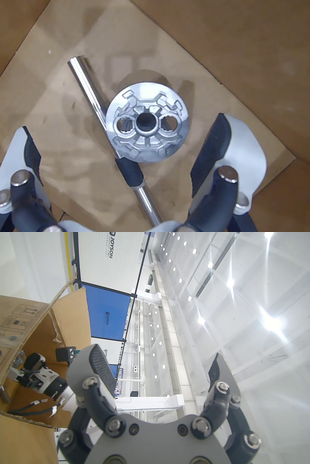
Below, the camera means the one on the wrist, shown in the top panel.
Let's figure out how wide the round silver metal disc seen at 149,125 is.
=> Approx. 5.5 centimetres
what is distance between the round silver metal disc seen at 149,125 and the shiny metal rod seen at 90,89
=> Approx. 7.3 centimetres
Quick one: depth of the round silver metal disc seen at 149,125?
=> Approx. 11.9 centimetres
